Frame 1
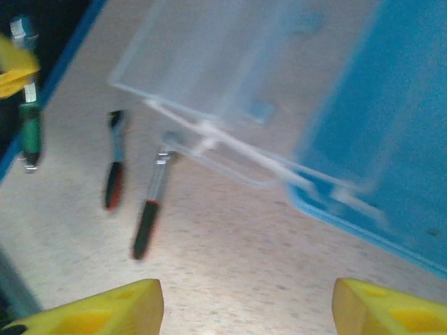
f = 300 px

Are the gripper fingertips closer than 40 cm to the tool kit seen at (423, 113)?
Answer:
Yes
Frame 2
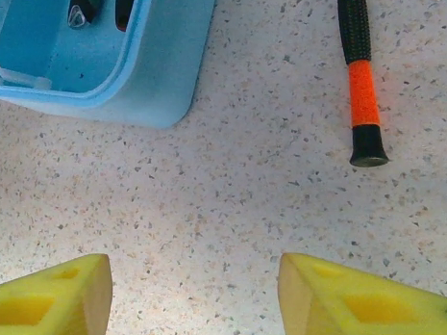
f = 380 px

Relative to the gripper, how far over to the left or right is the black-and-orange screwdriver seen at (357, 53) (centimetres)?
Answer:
Right: 7.9 cm
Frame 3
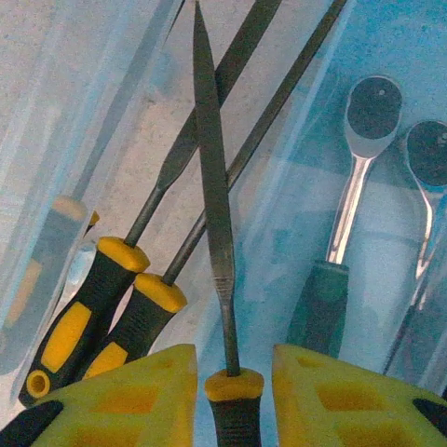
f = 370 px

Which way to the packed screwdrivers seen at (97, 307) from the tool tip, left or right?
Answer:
Left
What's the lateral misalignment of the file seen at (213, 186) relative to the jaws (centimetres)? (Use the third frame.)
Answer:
Left: 0.5 cm
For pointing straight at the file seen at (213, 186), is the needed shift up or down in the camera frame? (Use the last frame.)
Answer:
Up
